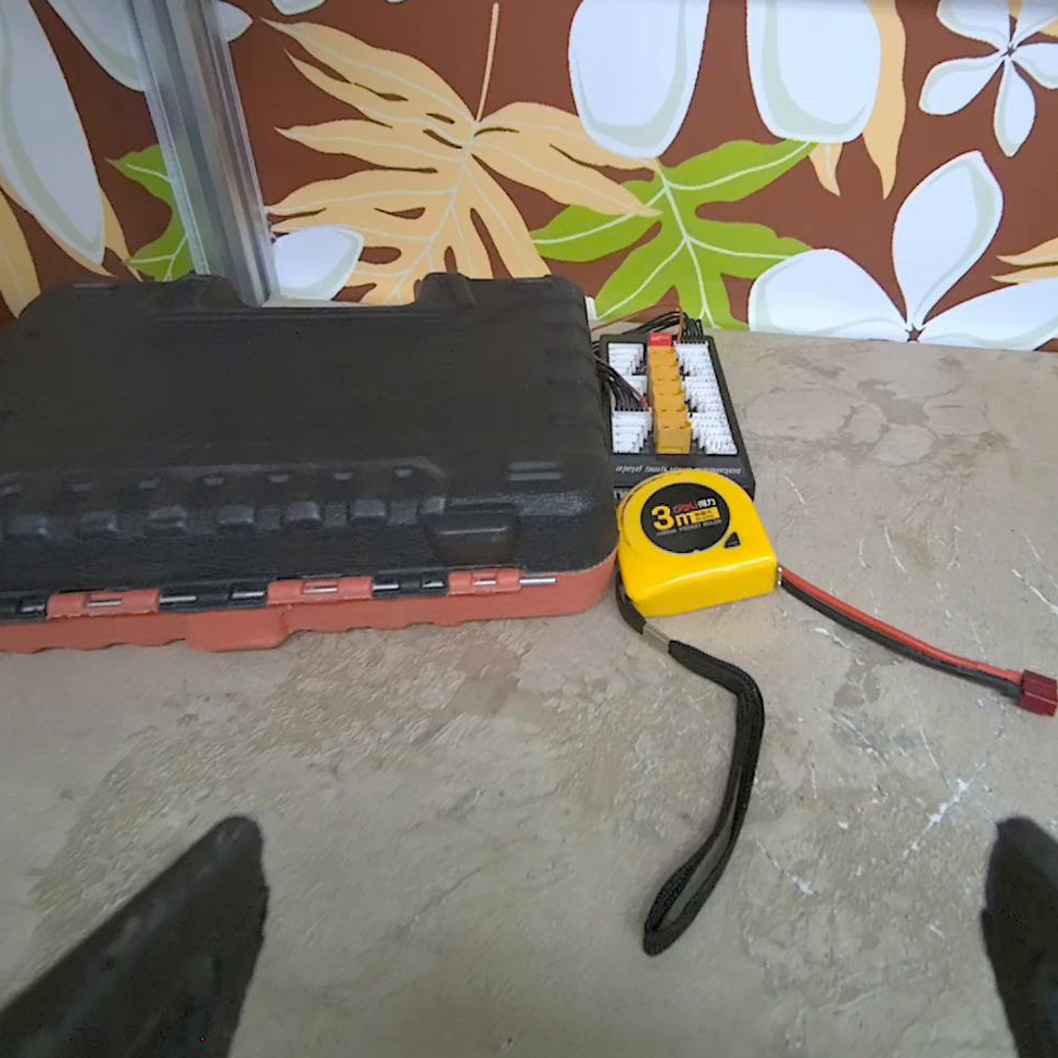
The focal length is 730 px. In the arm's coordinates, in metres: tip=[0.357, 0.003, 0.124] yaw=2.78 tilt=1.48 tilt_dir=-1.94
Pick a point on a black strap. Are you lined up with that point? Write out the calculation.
Black strap: at (747, 745)
Spot straight below the gripper: below the image
Gap right in the image ≈ 0.045 m
Gap up in the image ≈ 0.098 m
Image right, in the arm's axes = (cos(yaw), sin(yaw)) = (cos(2.78), sin(2.78)) = (-0.935, 0.354)
Image up, in the arm's axes = (-sin(yaw), cos(yaw)) = (-0.354, -0.935)
Move = gap right · image right + gap up · image up = 0.045 · (-0.935, 0.354) + 0.098 · (-0.354, -0.935) = (-0.077, -0.076) m
New position = tip + move = (0.357, 0.003) + (-0.077, -0.076) = (0.280, -0.073) m
Distance to move = √((-0.077)² + (-0.076)²) = 0.108 m
Lined up (within 0.02 m)? 0.108 ≥ 0.02, so no
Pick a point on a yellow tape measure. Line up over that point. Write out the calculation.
Yellow tape measure: at (697, 540)
Spot straight below the gripper: below the image
Gap right in the image ≈ 0.035 m
Gap up in the image ≈ 0.166 m
Image right, in the arm's axes = (cos(yaw), sin(yaw)) = (cos(2.78), sin(2.78)) = (-0.935, 0.354)
Image up, in the arm's axes = (-sin(yaw), cos(yaw)) = (-0.354, -0.935)
Move = gap right · image right + gap up · image up = 0.035 · (-0.935, 0.354) + 0.166 · (-0.354, -0.935) = (-0.091, -0.143) m
New position = tip + move = (0.357, 0.003) + (-0.091, -0.143) = (0.266, -0.140) m
Distance to move = √((-0.091)² + (-0.143)²) = 0.169 m
Lined up before the move (within 0.02 m)? 0.169 ≥ 0.02, so no
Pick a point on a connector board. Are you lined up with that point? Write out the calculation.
Connector board: at (670, 410)
Spot straight below the gripper: below the image
Gap right in the image ≈ 0.030 m
Gap up in the image ≈ 0.257 m
Image right, in the arm's axes = (cos(yaw), sin(yaw)) = (cos(2.78), sin(2.78)) = (-0.935, 0.354)
Image up, in the arm's axes = (-sin(yaw), cos(yaw)) = (-0.354, -0.935)
Move = gap right · image right + gap up · image up = 0.030 · (-0.935, 0.354) + 0.257 · (-0.354, -0.935) = (-0.119, -0.230) m
New position = tip + move = (0.357, 0.003) + (-0.119, -0.230) = (0.238, -0.227) m
Distance to move = √((-0.119)² + (-0.230)²) = 0.259 m
Lined up (within 0.02 m)? 0.259 ≥ 0.02, so no
